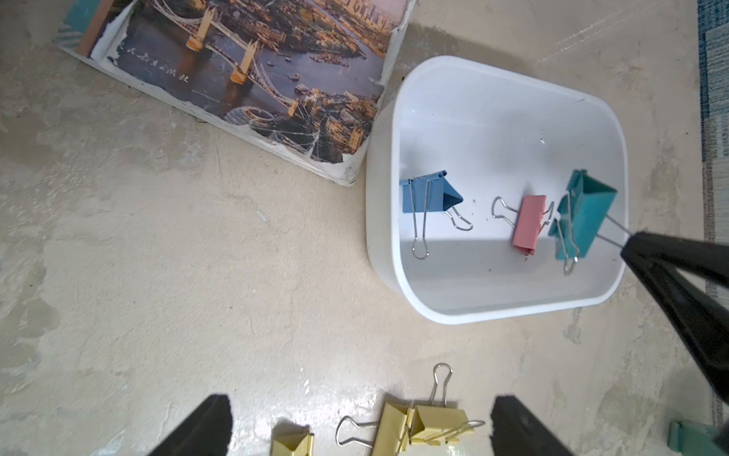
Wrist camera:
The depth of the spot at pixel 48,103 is 0.175 metres.
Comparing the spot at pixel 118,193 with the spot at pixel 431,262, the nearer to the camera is the spot at pixel 118,193.
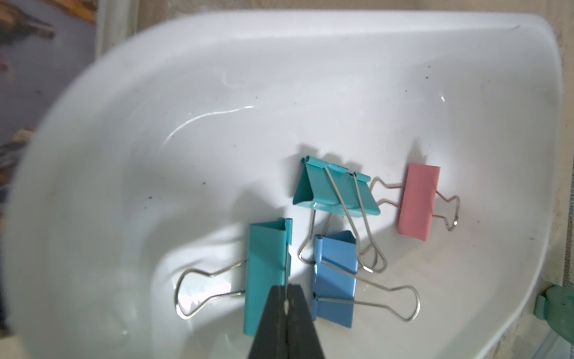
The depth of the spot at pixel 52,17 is 0.067 metres.
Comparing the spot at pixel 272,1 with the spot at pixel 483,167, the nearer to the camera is the spot at pixel 272,1.
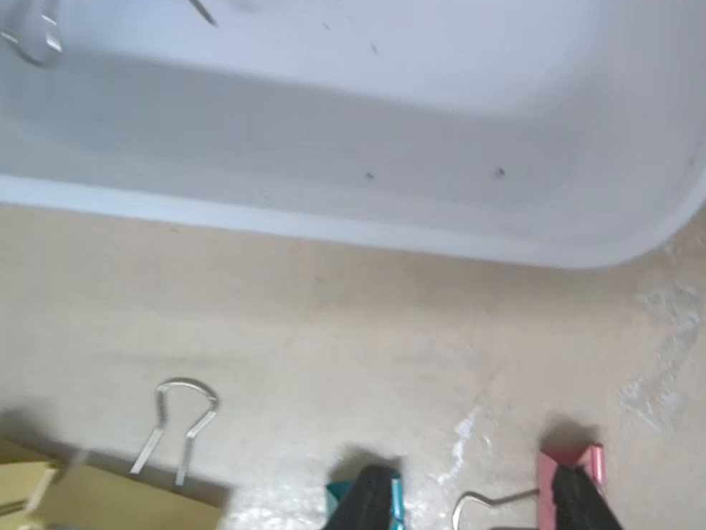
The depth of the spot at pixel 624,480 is 0.186 metres.
